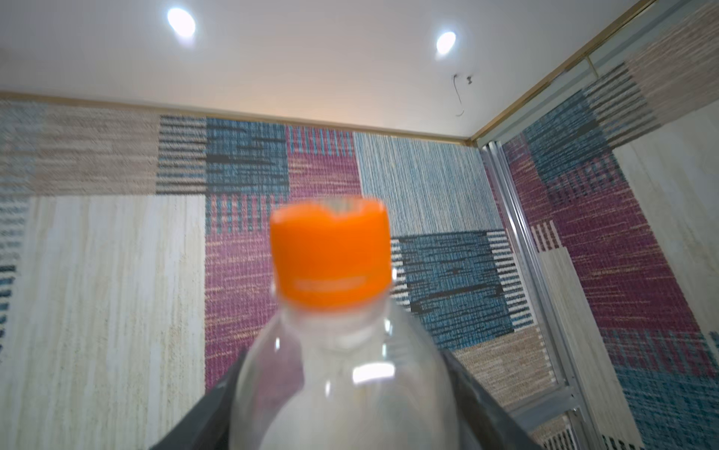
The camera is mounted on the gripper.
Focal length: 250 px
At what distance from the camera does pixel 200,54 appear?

144.4 cm.

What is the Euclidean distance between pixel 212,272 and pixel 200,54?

157.0 cm.

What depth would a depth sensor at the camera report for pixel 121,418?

29.7 cm.

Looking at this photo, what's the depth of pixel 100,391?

29.6 cm.

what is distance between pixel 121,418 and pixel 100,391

3.9 cm.

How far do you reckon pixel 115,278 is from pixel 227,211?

15.8 cm.

